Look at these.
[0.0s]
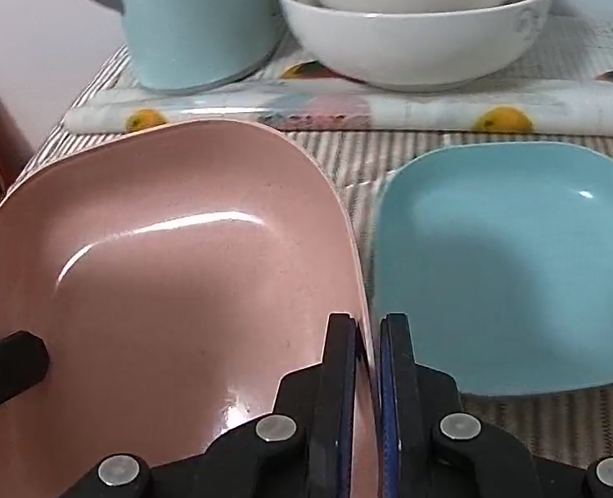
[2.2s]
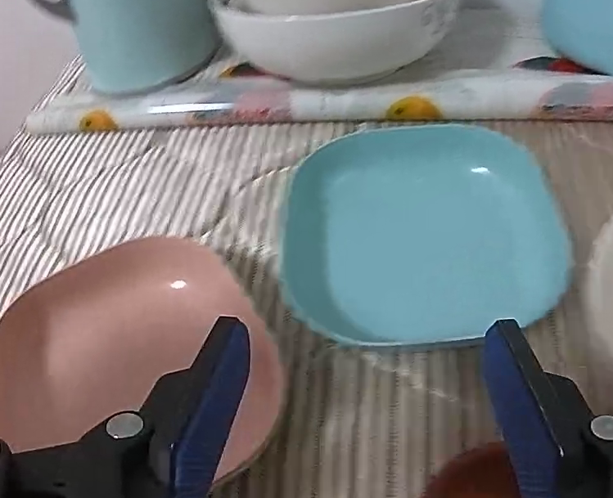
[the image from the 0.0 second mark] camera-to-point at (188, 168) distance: 16.9 centimeters.
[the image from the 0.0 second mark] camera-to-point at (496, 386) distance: 18.6 centimeters.
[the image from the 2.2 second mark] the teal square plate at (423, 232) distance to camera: 26.8 centimeters.
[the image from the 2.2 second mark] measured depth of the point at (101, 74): 39.9 centimeters.
